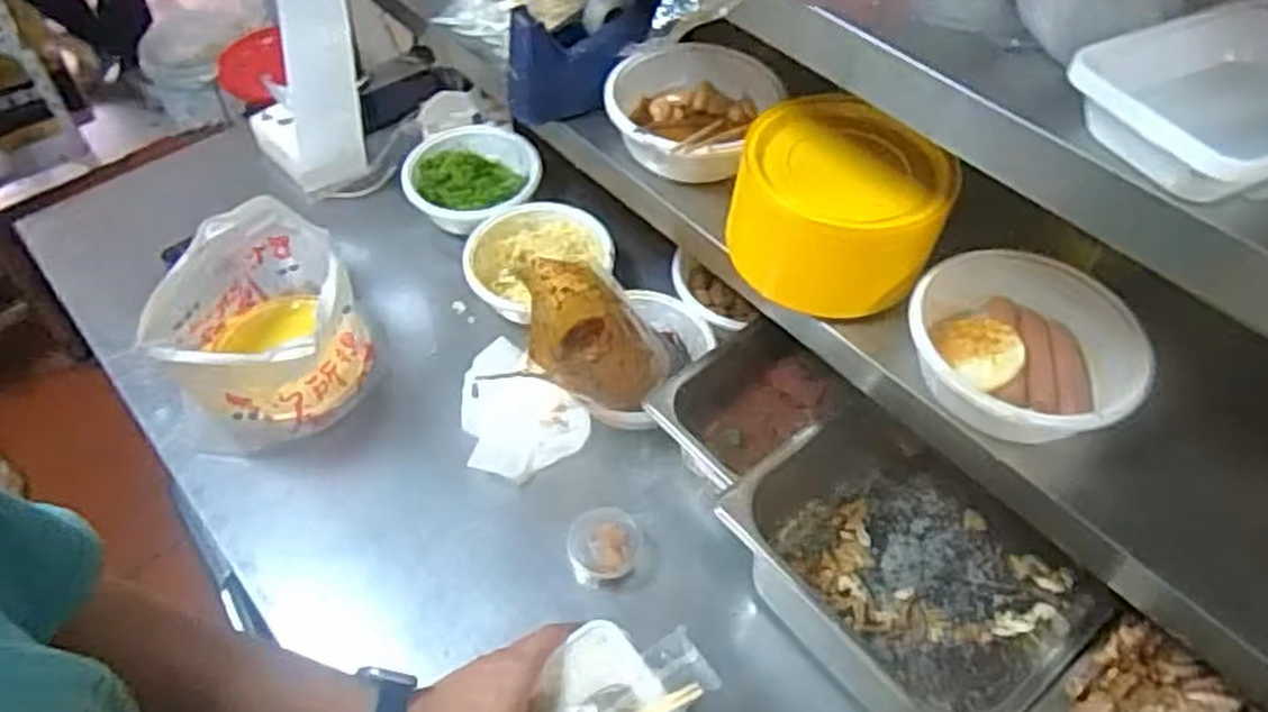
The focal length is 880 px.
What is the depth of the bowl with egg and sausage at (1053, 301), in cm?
67.4
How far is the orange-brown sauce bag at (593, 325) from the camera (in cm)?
86.9
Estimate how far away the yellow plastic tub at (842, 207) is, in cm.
74.1
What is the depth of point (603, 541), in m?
0.827
